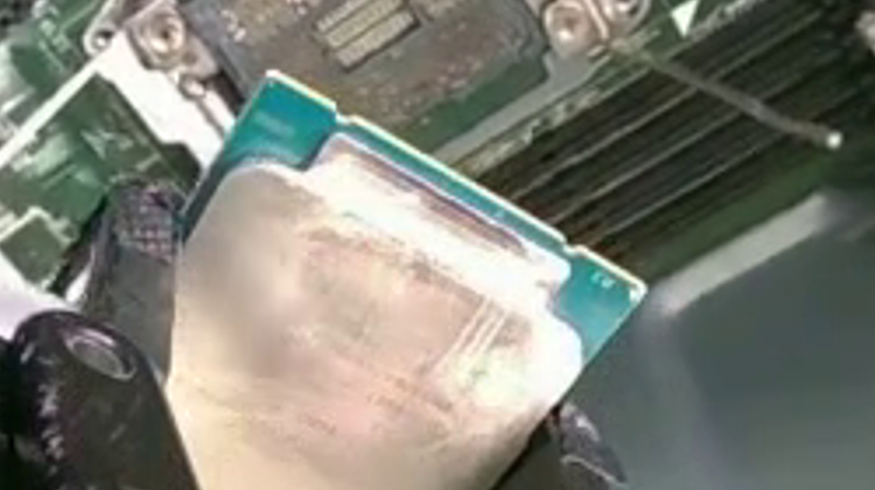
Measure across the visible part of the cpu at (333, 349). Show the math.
Actual size ≈ 4.2 cm
Endpoints: (179, 259), (517, 457)
Size in the image = √((517 - 179)² + (457 - 259)²) = 392 px
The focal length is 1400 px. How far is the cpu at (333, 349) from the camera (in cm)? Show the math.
Depth = focal length × actual size / size in the image = 1400 × 4.2 / 392 = 15.0 cm
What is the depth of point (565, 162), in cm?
30.4
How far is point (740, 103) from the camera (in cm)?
29.8
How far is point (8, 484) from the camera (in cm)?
10.7
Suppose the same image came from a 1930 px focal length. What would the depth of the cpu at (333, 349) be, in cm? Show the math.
Depth = focal length × actual size / size in the image = 1930 × 4.2 / 392 = 20.7 cm
